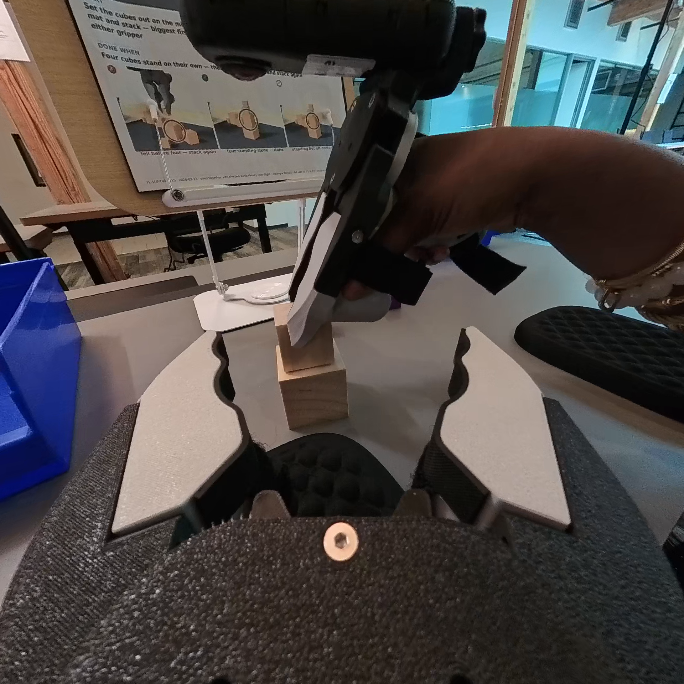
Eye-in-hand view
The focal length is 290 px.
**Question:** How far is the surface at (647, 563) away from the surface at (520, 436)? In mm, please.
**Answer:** about 28mm

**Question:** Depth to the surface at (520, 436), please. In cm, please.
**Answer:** about 7.2cm

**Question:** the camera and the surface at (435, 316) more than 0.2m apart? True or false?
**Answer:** true

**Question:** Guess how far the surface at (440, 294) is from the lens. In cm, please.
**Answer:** about 44.4cm

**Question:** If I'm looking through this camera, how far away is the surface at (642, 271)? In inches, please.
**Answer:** about 5.4in

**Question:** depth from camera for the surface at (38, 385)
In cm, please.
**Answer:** about 20.0cm

